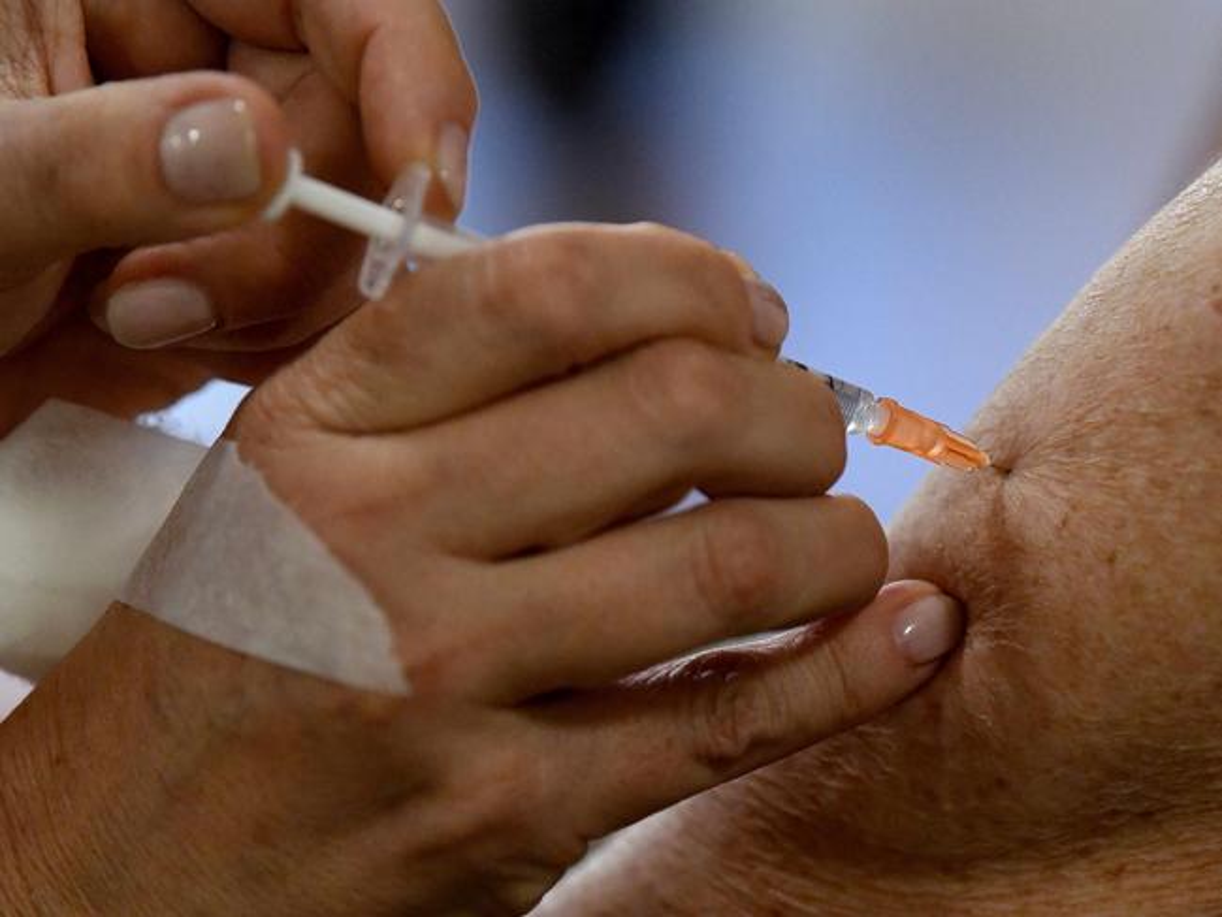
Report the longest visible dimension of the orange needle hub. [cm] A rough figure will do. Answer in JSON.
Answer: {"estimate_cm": 2}
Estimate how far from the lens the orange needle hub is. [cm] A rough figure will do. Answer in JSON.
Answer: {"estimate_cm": 28}
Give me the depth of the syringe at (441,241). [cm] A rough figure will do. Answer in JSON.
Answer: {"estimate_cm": 24}
